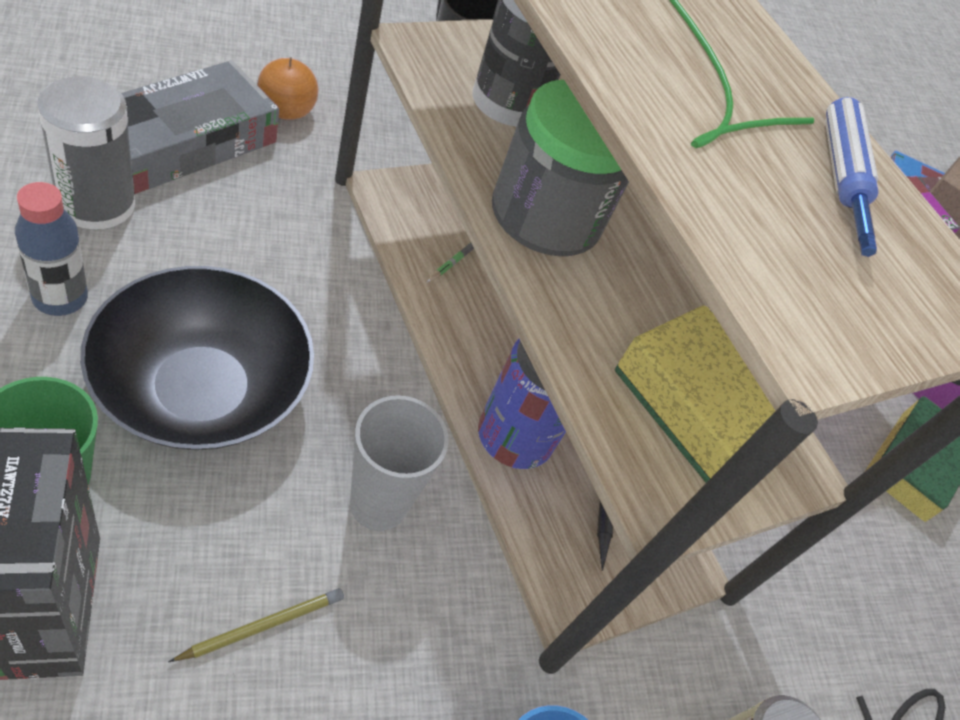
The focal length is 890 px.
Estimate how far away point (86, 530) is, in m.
0.576
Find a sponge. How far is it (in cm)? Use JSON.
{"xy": [695, 388], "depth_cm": 56.6}
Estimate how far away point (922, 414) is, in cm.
87.3
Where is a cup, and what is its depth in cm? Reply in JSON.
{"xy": [397, 449], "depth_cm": 68.9}
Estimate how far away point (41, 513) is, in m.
0.486
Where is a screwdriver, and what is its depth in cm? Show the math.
Pixel: (853, 166)
Edges: (834, 180), (876, 173)
Size in pixels = √((876 - 834)² + (180 - 173)²) = 43 px
True size ≈ 2.2 cm
Distance from the camera = focal length × true size / size in pixels = 890 × 2.2 / 43 = 45.5 cm
